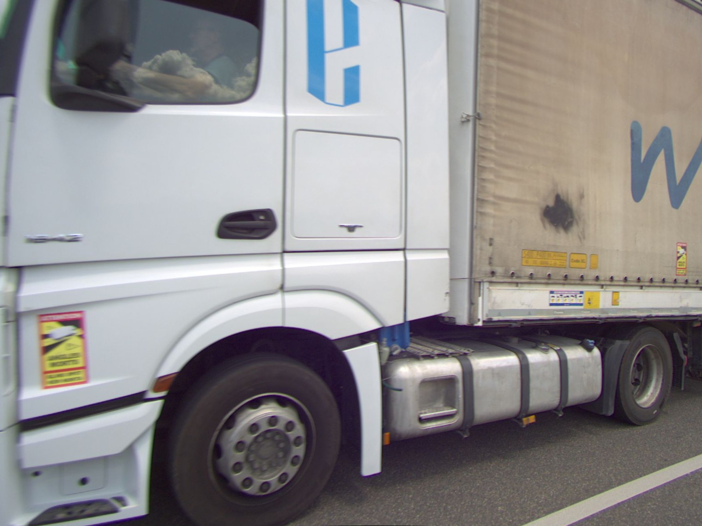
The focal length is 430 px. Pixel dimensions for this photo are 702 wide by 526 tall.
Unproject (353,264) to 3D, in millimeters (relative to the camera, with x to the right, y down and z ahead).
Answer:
(18, 10, 2564)

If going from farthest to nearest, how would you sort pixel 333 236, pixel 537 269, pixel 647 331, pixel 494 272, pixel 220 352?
pixel 647 331 → pixel 537 269 → pixel 494 272 → pixel 333 236 → pixel 220 352

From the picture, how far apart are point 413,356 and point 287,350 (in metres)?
1.46

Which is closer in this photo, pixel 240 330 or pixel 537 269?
pixel 240 330

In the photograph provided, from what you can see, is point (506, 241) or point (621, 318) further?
point (621, 318)

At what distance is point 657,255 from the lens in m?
3.93

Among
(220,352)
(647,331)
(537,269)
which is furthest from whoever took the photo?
(647,331)

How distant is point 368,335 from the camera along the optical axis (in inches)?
102

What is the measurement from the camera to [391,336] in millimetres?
2671

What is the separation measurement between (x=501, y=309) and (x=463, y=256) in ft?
1.68

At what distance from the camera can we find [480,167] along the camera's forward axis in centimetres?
302

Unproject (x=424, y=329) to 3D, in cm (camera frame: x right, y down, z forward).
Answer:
(48, 42, 279)

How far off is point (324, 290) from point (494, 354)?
5.73 feet

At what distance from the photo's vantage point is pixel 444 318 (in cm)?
288

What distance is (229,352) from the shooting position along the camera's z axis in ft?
7.52

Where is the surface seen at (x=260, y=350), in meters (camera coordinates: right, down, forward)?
(-0.48, 0.45, 2.34)

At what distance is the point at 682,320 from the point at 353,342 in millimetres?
3671

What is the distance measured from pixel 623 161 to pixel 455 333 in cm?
237

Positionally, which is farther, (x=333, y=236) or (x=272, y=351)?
(x=333, y=236)

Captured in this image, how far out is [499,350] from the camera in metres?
3.68

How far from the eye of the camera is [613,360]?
12.4 feet

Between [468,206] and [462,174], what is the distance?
22 cm

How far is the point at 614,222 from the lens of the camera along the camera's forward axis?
3.70 m
